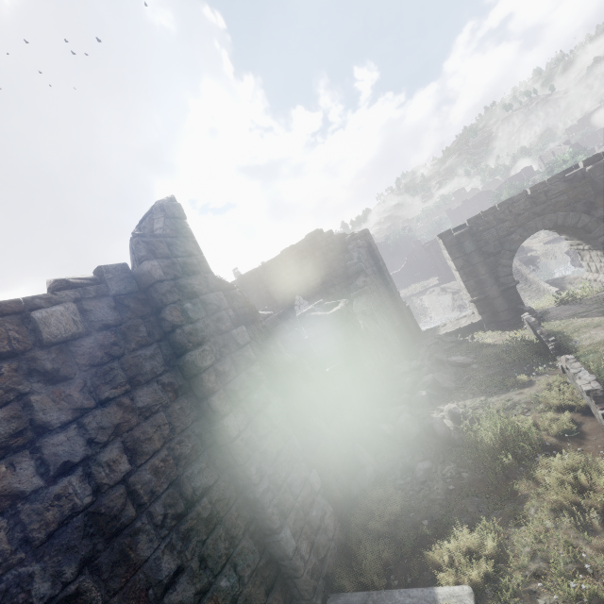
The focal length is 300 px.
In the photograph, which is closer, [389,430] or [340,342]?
[389,430]

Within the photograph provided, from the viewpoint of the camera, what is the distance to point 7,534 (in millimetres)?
2480

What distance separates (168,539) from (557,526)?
4945mm

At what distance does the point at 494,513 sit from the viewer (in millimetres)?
4699

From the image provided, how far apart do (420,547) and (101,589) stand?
4.33m

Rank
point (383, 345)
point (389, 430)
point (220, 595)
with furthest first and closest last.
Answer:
point (383, 345) > point (389, 430) > point (220, 595)

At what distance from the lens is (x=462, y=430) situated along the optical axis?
707cm

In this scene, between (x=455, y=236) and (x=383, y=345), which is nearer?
(x=383, y=345)

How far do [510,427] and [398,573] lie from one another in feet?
10.5

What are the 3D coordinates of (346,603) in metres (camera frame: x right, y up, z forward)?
(0.63, -4.23, 4.23)

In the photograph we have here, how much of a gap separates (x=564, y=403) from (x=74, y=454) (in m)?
8.43

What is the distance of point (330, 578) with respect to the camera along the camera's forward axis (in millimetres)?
4656

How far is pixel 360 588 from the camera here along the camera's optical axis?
442cm

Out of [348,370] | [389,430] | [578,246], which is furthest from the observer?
[578,246]

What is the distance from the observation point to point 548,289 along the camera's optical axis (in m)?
20.8

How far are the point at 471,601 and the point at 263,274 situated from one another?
1944 cm

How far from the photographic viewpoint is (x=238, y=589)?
3789 millimetres

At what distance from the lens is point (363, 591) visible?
14.1 feet

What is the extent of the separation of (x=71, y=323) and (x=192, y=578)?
3208mm

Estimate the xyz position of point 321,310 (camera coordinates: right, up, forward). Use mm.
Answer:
(670, -278, 10453)

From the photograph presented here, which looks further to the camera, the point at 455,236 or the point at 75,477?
the point at 455,236

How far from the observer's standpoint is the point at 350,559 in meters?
5.09

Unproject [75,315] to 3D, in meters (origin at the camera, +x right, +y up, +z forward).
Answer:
(-2.59, -0.16, 3.46)
